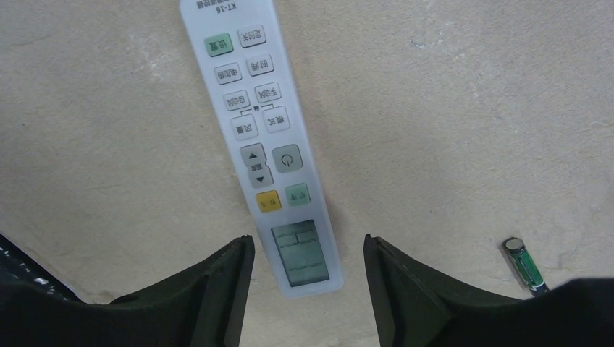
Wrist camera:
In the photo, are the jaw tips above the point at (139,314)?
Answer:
yes
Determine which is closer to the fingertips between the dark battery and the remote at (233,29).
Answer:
the remote
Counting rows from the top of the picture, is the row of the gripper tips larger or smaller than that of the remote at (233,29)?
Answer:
larger
